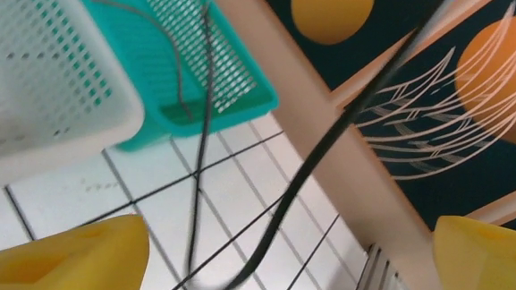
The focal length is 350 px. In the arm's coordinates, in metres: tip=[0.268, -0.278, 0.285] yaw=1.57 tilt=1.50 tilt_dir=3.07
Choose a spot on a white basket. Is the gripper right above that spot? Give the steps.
White basket: at (70, 104)
Spot straight below the gripper: below the picture
Offset right in the picture ≈ -0.071 m
Offset up in the picture ≈ 0.221 m
Picture right, in the arm's axes = (cos(yaw), sin(yaw)) = (cos(1.57), sin(1.57)) = (0.001, 1.000)
Picture up, in the arm's axes = (-sin(yaw), cos(yaw)) = (-1.000, 0.001)
Move = offset right * picture right + offset up * picture up = -0.071 * (0.001, 1.000) + 0.221 * (-1.000, 0.001) = (-0.221, -0.071) m
New position = tip + move = (0.268, -0.278) + (-0.221, -0.071) = (0.047, -0.349) m
Distance to move = sqrt((-0.221)^2 + (-0.071)^2) = 0.232 m
Lined up (within 0.02 m)? 0.232 >= 0.02, so no
